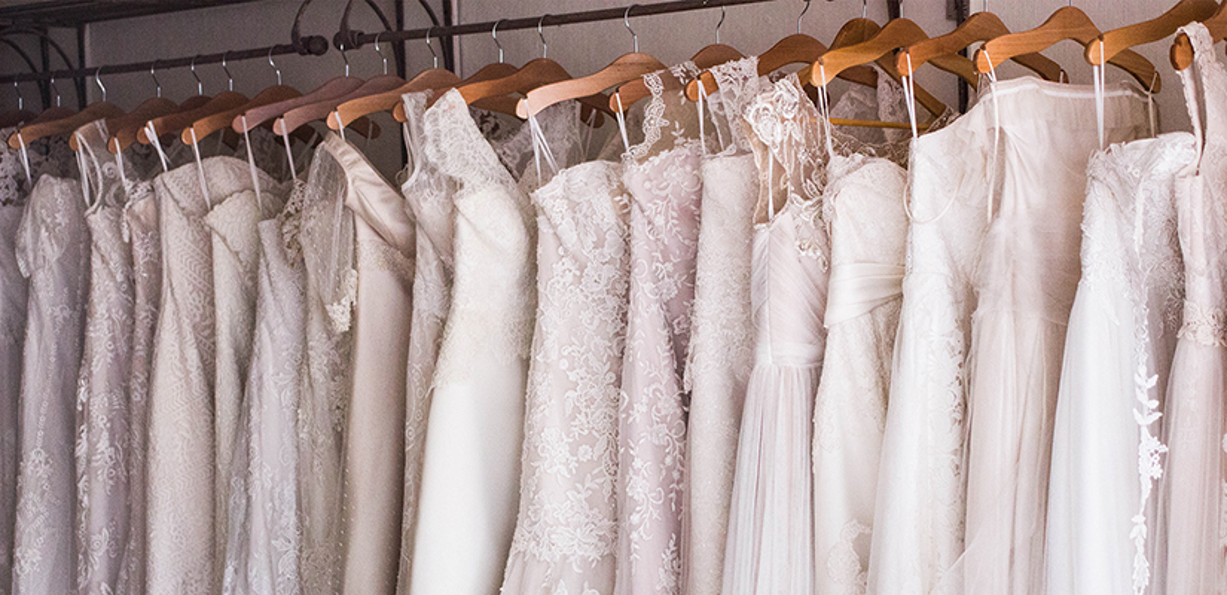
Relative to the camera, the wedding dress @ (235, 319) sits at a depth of 3.71 meters.
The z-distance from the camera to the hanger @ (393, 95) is 3.51 meters.
